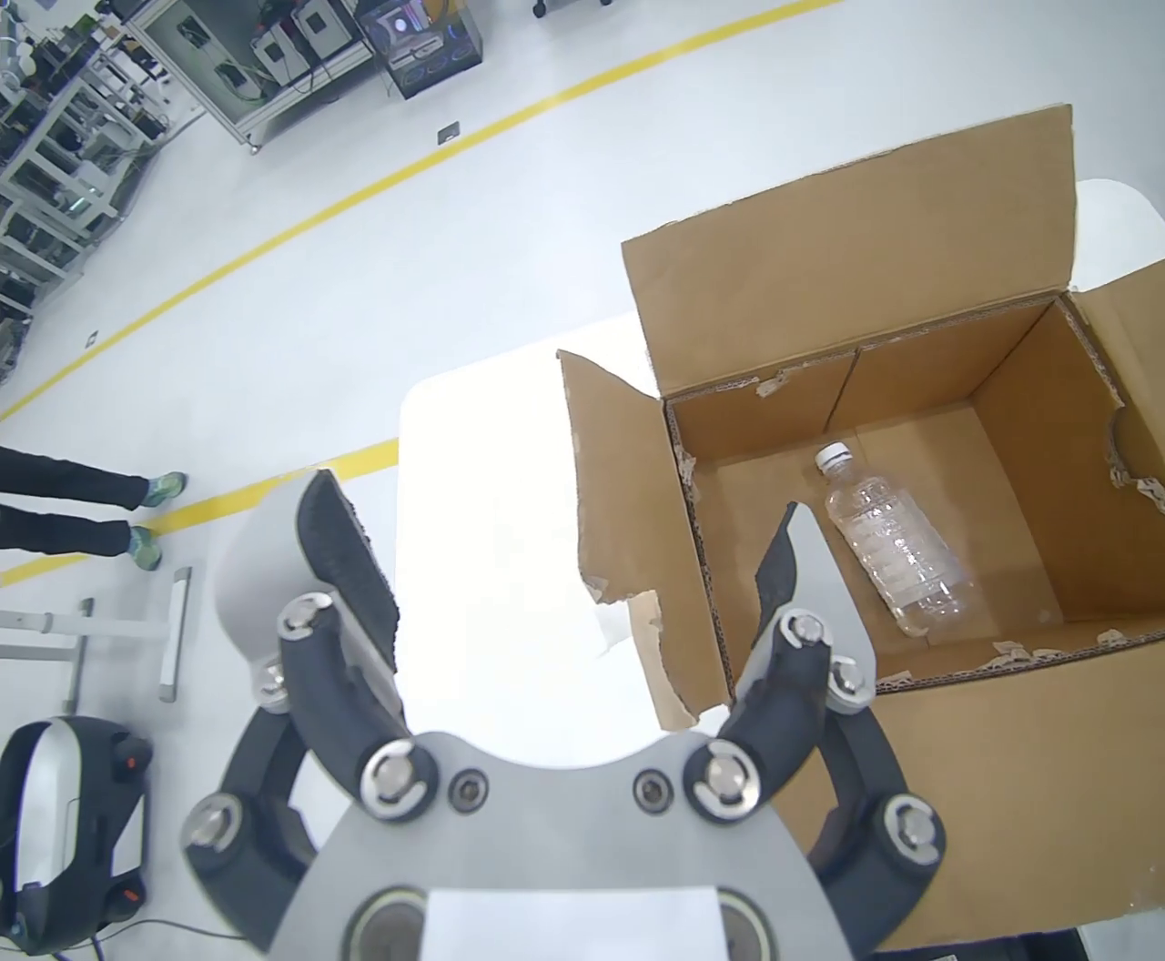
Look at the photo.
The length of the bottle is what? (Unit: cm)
19.2
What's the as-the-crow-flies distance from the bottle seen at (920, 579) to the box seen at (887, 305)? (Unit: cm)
23.3
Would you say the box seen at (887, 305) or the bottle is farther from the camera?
bottle
